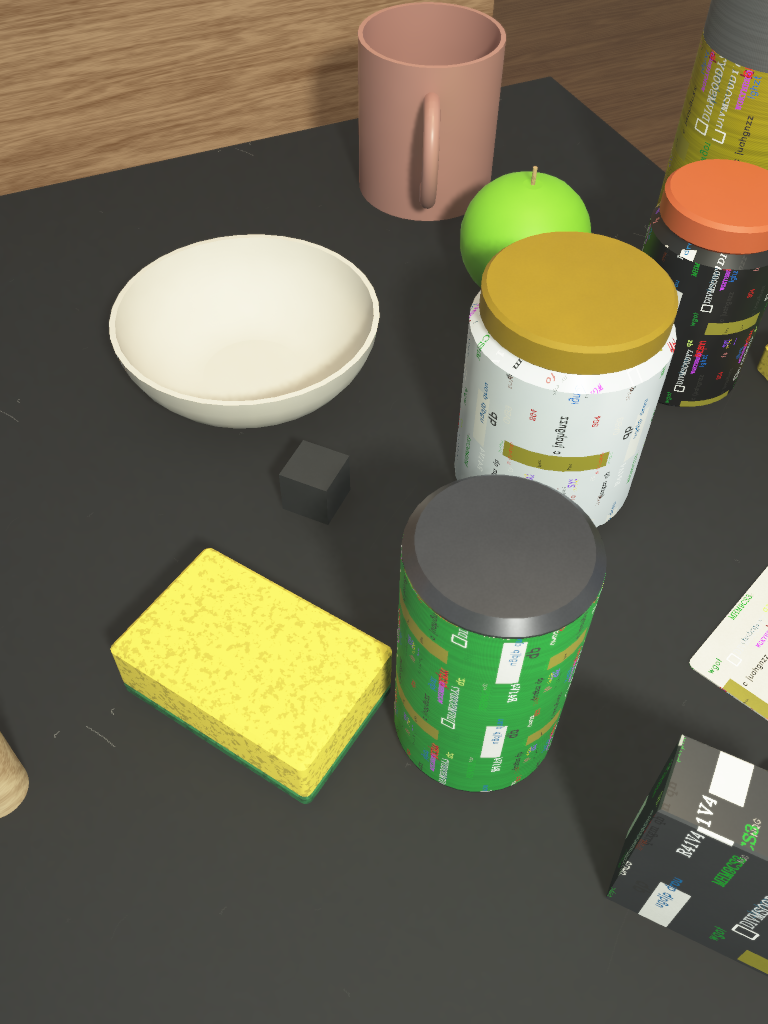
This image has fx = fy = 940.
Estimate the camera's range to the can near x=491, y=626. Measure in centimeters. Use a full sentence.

The z-distance from the camera to the can near x=491, y=626 is 28.3 cm.

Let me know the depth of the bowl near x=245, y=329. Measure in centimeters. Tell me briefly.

The bowl near x=245, y=329 sits 54.8 cm from the camera.

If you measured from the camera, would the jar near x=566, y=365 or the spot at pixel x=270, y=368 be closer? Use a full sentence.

Measured from the camera, the closer of the jar near x=566, y=365 and the spot at pixel x=270, y=368 is the jar near x=566, y=365.

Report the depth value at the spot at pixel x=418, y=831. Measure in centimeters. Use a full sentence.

From where the picture was taken, the spot at pixel x=418, y=831 is about 36.4 cm away.

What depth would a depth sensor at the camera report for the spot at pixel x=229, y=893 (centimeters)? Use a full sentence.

The camera depth at the spot at pixel x=229, y=893 is 34.9 cm.

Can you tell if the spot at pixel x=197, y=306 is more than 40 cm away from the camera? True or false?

true

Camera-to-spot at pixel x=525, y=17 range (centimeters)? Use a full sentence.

The estimated depth of the spot at pixel x=525, y=17 from the camera is 236.5 cm.

